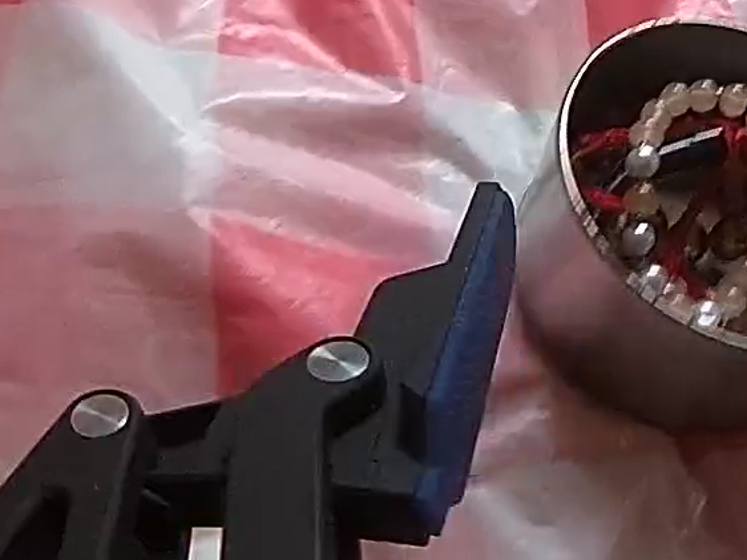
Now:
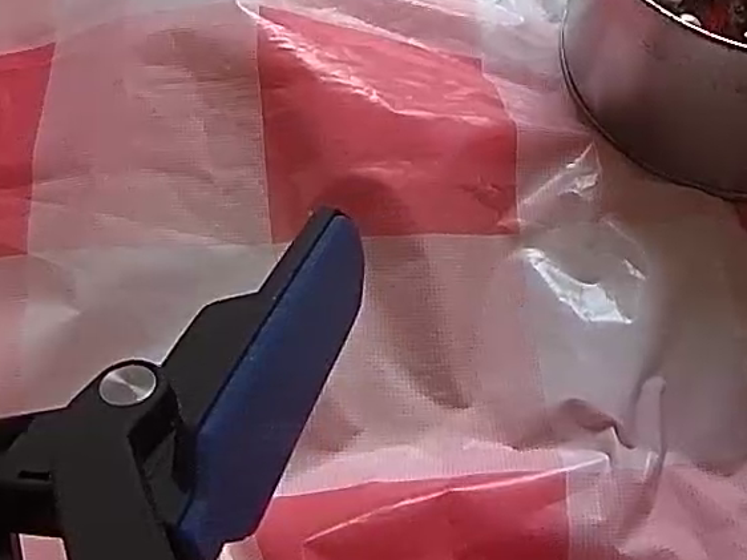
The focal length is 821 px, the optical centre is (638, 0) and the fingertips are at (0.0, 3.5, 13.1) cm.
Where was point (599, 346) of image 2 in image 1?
out of view
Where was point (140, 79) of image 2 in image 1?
[81, 282]
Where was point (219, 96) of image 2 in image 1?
[170, 315]
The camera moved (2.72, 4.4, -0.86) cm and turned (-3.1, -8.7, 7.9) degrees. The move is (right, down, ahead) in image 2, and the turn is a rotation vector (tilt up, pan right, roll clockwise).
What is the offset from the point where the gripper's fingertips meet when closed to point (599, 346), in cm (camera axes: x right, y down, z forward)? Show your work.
Same point in image 1: out of view, so can't triangulate
Depth by eye ≈ 15.2 cm
Right of the camera ≈ -0.8 cm
Down from the camera ≈ 6.8 cm
From the fingertips = (right, down, depth) − fingertips = (-0.8, 6.8, 15.2) − (0.0, 3.5, 13.1) = (-0.8, 3.3, 2.1) cm
Between the fingers? no
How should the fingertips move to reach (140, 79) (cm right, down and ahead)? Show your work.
Same point in image 1: (81, 282)
Lens distortion: too large to triangulate
Depth by eye ≈ 15.6 cm
Right of the camera ≈ -10.9 cm
Down from the camera ≈ 1.7 cm
From the fingertips = (right, down, depth) − fingertips = (-10.9, 1.7, 15.6) − (0.0, 3.5, 13.1) = (-10.9, -1.8, 2.5) cm
Between the fingers? no
